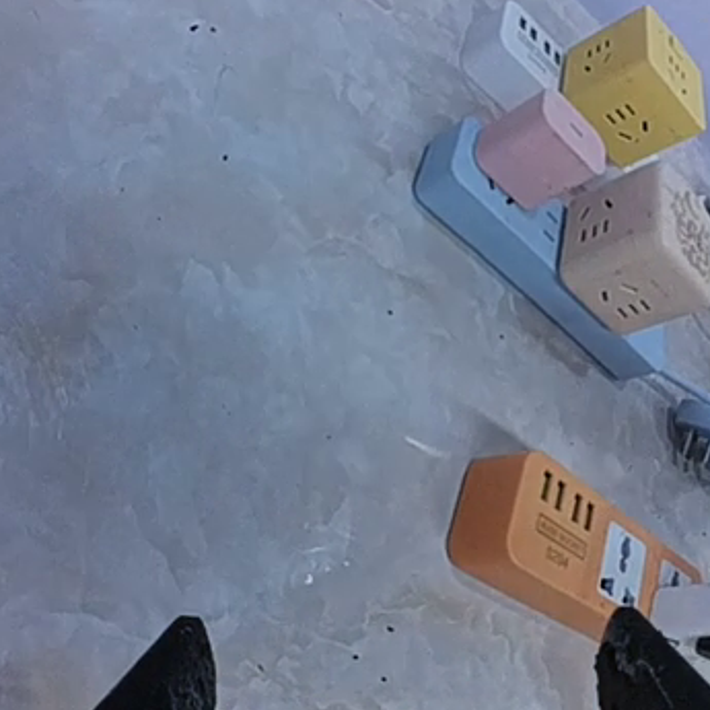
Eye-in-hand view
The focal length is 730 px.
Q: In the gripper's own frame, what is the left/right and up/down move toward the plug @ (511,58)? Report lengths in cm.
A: In gripper coordinates, pointing the fingers straight at the plug @ (511,58) calls for a shift of 6.2 centimeters to the right and 3.3 centimeters up.
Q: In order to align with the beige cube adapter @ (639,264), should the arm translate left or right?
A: It's right for the beige cube adapter @ (639,264).
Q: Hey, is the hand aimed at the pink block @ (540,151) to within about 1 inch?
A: no
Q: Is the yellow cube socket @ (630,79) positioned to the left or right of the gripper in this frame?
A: Going by the photo, right.
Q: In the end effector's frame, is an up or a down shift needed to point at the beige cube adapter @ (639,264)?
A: The gripper should go down.
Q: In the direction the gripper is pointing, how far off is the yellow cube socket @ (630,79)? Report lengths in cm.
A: Close to 30.2 centimeters.
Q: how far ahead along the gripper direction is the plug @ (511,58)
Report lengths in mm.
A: The plug @ (511,58): 328 millimeters.
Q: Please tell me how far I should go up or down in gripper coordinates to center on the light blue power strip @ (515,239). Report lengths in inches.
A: You'd move 1.4 inches down.
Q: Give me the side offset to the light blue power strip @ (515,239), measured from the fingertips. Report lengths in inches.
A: From here, 2.1 inches to the right.
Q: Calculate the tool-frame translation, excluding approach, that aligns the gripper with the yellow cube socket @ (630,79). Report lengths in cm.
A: Shift 12.1 centimeters to the right and 2.8 centimeters up.
